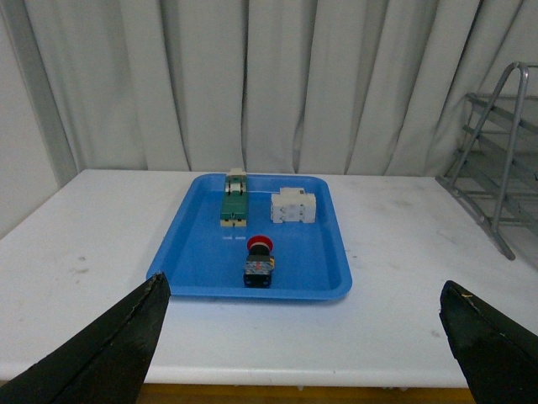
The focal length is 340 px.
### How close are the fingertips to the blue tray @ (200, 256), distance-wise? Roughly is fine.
About 43 centimeters straight-line.

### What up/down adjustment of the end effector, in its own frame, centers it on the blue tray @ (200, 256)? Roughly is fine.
The gripper should go 25 centimeters down.

